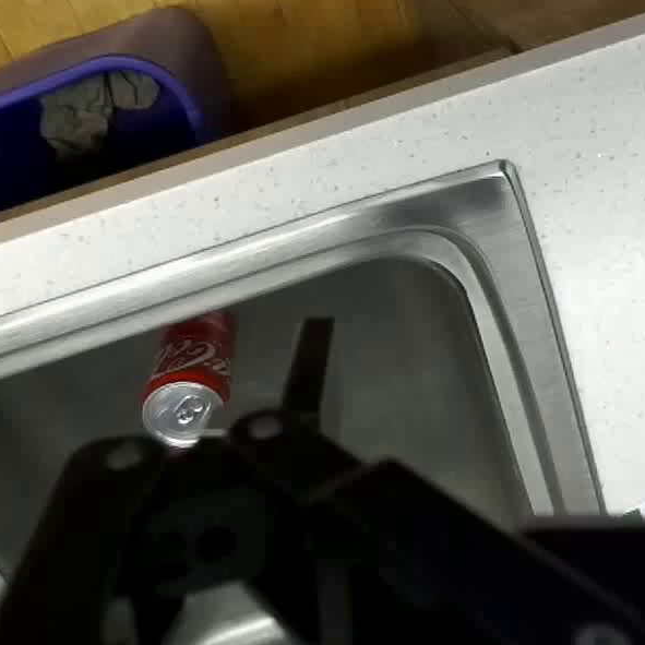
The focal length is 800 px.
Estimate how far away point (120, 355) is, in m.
0.619
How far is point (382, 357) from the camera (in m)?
0.648
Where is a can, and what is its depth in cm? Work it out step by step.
Pixel: (190, 378)
Edges: (154, 364), (230, 389)
Span in the image = sqrt((230 - 154)^2 + (389 - 364)^2) = 80 px
Actual span ≈ 5.3 cm
Distance = focal length * actual span / span in the image = 800 * 5.3 / 80 = 53.0 cm
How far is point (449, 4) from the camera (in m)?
0.935
